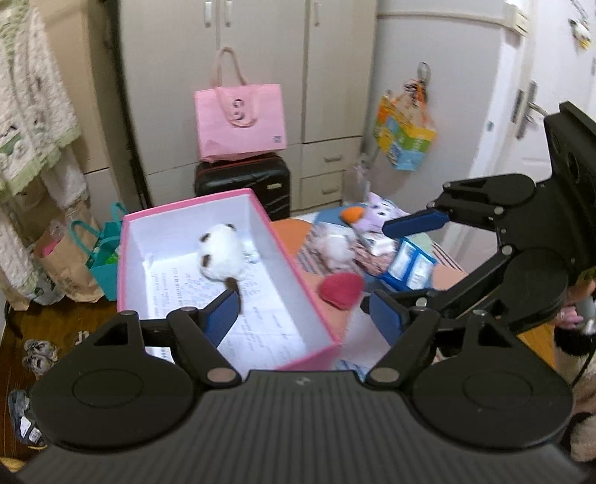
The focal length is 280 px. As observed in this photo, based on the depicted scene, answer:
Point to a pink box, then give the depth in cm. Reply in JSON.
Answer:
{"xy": [283, 253], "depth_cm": 33.7}

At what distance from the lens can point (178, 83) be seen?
832 mm

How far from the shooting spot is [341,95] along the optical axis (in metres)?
1.153

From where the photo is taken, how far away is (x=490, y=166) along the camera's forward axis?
31.43 inches

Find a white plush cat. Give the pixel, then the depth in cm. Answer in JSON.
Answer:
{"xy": [220, 257], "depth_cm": 38.6}

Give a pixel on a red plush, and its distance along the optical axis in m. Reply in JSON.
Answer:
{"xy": [341, 289], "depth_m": 0.385}

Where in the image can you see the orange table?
(451,277)

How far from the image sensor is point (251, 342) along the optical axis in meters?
0.342

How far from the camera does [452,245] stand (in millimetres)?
1032

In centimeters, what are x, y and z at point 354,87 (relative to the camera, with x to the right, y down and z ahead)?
(24.6, -65.8, 115.5)

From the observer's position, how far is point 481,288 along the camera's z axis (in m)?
0.132

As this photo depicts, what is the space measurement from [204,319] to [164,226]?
13.51 inches

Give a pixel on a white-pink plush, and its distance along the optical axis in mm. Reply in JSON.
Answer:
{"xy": [335, 246], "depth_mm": 432}

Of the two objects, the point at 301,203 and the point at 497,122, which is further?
the point at 301,203

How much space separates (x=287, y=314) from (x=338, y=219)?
0.248 m

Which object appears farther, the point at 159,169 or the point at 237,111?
the point at 159,169

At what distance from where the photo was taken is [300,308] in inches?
12.70

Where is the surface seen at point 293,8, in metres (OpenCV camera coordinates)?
(-0.028, -0.849, 0.817)

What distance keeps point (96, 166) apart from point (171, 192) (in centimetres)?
38.4

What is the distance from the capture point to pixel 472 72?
663 mm

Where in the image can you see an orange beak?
[346,216]

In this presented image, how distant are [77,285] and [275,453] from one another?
118.6 centimetres

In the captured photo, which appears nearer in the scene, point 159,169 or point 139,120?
point 139,120
